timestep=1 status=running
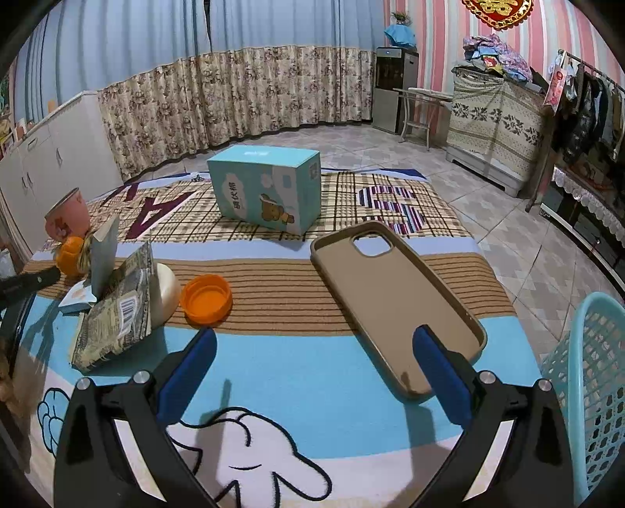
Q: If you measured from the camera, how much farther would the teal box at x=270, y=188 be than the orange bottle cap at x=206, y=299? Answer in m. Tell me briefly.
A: 0.035 m more distance.
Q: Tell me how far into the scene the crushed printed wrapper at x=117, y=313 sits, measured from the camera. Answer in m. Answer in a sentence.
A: It's roughly 0.126 m from the lens.
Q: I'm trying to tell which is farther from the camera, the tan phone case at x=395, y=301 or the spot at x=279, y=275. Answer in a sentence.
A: The spot at x=279, y=275 is further.
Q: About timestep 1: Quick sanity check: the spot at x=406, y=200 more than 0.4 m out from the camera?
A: No
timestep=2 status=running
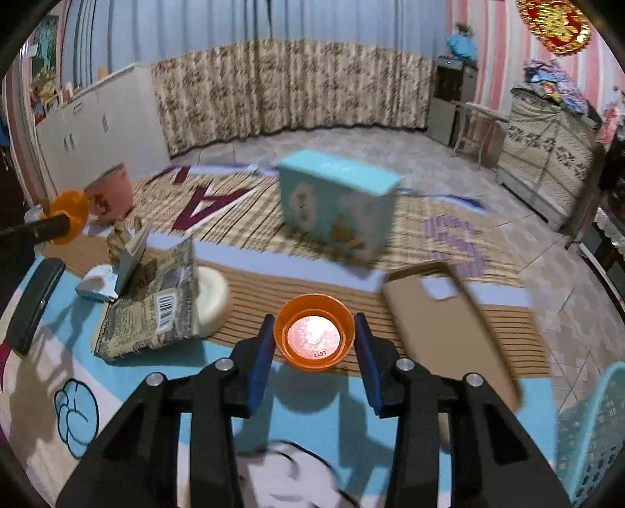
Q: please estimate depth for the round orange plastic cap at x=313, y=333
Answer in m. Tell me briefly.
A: Somewhere near 0.117 m.
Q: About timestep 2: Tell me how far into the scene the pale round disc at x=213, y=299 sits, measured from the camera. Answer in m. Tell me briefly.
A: About 0.163 m from the camera.
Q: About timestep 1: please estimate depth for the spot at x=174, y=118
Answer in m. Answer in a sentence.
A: Its depth is about 1.595 m.
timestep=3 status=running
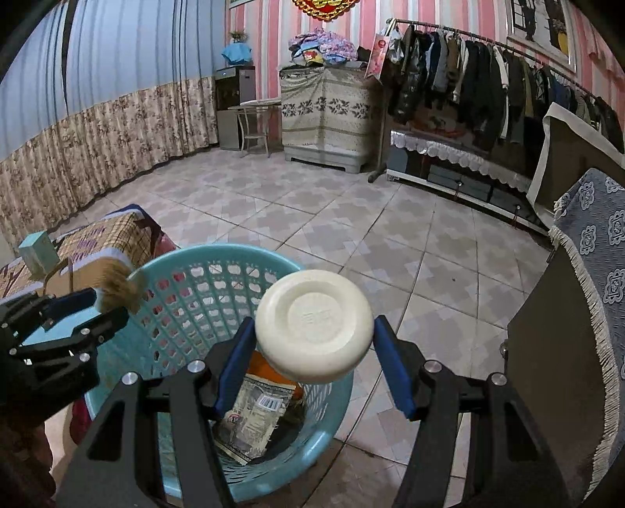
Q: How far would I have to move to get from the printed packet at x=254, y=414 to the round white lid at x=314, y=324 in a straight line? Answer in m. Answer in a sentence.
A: It's about 0.233 m.
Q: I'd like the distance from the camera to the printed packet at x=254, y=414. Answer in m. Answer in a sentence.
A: The camera is 0.251 m from the printed packet at x=254, y=414.
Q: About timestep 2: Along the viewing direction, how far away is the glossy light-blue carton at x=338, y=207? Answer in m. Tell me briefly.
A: Approximately 0.196 m.
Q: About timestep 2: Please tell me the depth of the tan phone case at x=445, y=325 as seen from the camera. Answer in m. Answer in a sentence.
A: Its depth is about 0.157 m.
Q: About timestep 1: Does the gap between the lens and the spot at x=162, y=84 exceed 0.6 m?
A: Yes
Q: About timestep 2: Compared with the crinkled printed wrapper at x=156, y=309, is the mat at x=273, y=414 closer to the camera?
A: Yes
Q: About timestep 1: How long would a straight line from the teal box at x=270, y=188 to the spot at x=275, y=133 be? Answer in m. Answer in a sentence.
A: My estimate is 2.437 m.
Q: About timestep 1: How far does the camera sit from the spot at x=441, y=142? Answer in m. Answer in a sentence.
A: I'd say 1.988 m.
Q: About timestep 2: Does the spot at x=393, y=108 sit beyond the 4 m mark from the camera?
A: No
